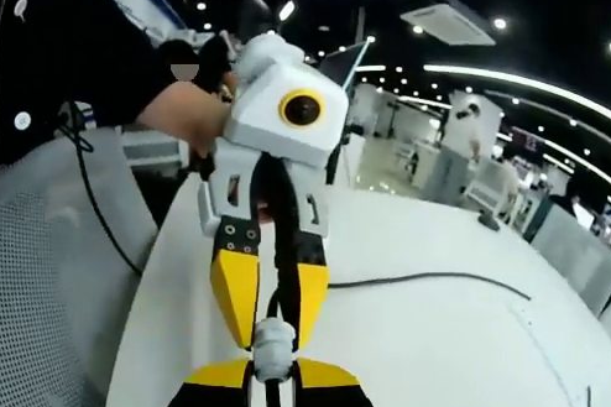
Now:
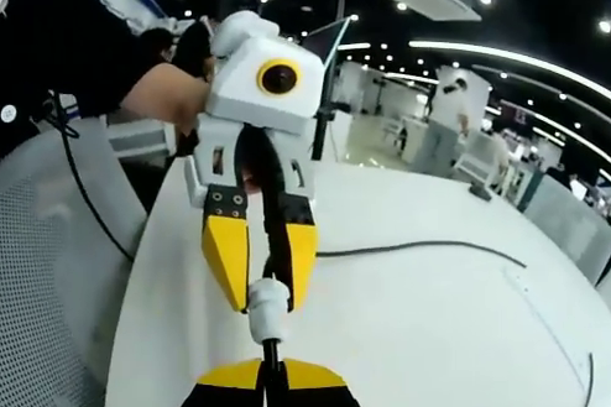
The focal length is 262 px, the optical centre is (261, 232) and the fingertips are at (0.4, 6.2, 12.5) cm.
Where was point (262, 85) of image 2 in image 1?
[284, 115]
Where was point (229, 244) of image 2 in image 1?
[239, 281]
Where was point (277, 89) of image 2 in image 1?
[299, 120]
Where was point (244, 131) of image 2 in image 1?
[261, 160]
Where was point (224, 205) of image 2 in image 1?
[237, 240]
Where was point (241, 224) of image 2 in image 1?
[253, 261]
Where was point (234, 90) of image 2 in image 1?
[255, 118]
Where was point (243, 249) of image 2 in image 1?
[252, 287]
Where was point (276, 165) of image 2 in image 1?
[292, 198]
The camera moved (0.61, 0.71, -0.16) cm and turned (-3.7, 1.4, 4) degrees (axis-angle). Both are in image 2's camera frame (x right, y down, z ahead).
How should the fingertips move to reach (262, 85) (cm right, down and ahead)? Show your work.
Match in image 1: (284, 115)
Lens distortion: too large to triangulate
Depth by eye ~ 14.6 cm
Right of the camera ~ 0.1 cm
Down from the camera ~ -9.1 cm
Offset = (right, down, depth) - fingertips = (0.1, -9.1, 14.6) - (0.4, 6.2, 12.5) = (-0.3, -15.3, 2.1) cm
Between the fingers? no
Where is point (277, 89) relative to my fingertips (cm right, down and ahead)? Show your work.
Match in image 1: (299, 120)
Lens distortion: too large to triangulate
Depth by eye ~ 14.9 cm
Right of the camera ~ 1.0 cm
Down from the camera ~ -9.1 cm
Offset = (right, down, depth) - fingertips = (1.0, -9.1, 14.9) - (0.4, 6.2, 12.5) = (0.6, -15.3, 2.4) cm
Between the fingers? no
